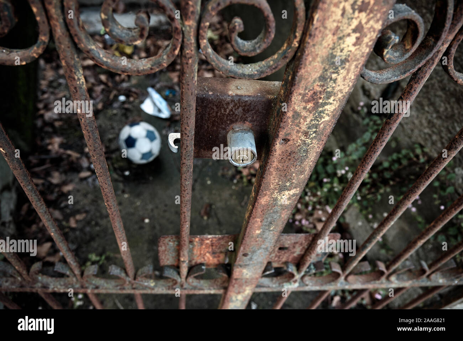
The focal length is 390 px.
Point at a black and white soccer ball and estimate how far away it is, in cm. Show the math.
Position in the image: (140, 142)
Opposite edges: (124, 126), (155, 157)
Size in the image = √((155 − 124)² + (157 − 126)²) = 44 px
Real size ≈ 22.0 cm
Depth = focal length × real size ÷ size in the image = 390 × 22.0 ÷ 44 = 195.0 cm
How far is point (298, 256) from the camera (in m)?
0.966
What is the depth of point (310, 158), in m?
0.705
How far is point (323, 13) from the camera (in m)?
0.547
